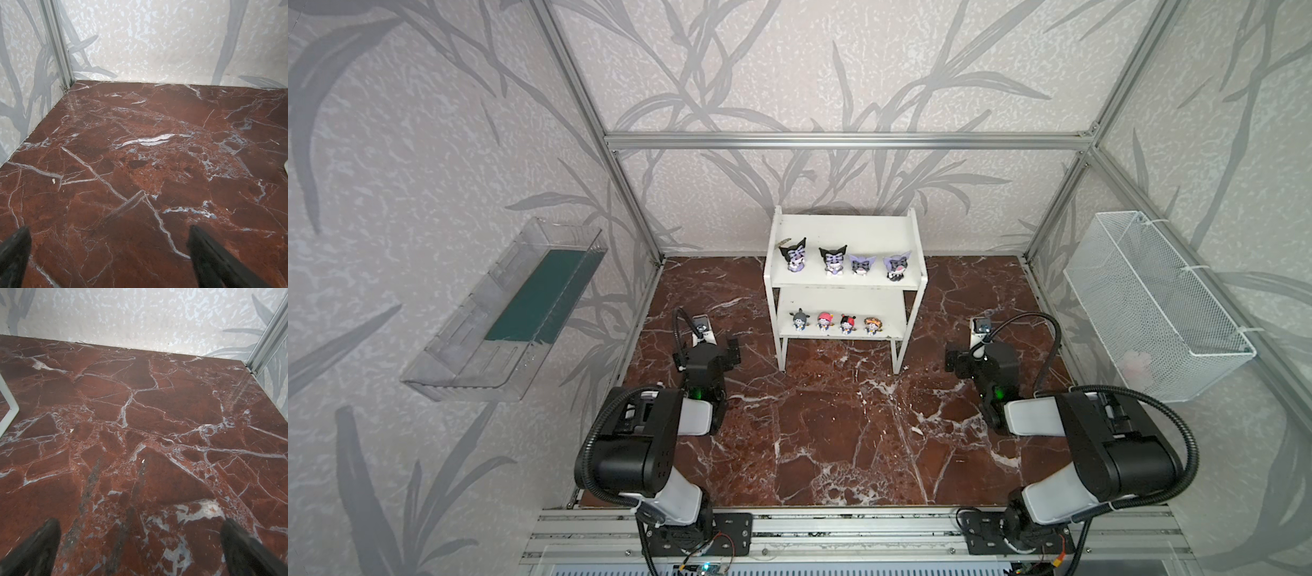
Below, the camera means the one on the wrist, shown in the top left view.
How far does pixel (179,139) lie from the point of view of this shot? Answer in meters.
0.276 m or so.
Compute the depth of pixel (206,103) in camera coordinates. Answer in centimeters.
Roughly 34.7 cm from the viewpoint.
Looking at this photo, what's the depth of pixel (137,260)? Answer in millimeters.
Close to 159 mm.
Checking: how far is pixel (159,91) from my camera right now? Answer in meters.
I'd say 0.376 m.
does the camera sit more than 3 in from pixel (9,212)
Yes.
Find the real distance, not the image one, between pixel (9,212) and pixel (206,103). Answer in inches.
Somewhere around 14.4 in.
